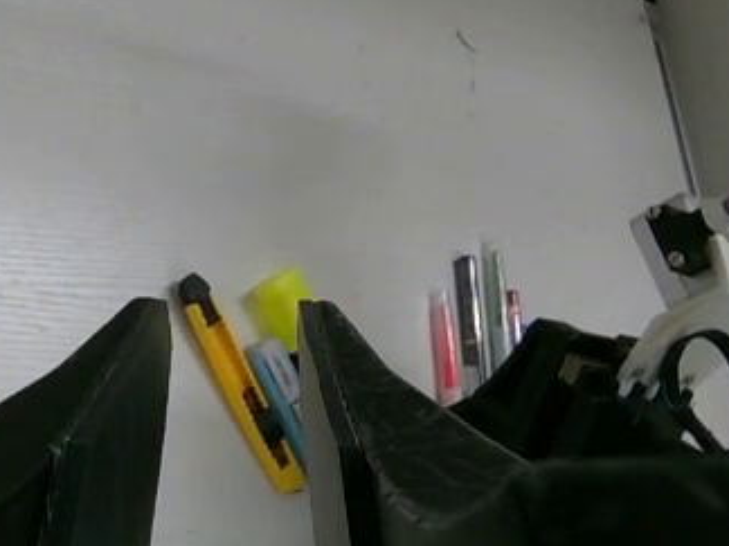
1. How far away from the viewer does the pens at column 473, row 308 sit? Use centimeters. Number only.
48.8
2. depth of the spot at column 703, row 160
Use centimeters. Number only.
78.0
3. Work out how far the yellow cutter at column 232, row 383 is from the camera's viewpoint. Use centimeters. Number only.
36.4
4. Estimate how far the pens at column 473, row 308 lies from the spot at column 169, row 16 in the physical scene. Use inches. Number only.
8.8
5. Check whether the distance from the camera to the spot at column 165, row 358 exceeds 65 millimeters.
Yes
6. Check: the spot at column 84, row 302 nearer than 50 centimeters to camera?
Yes
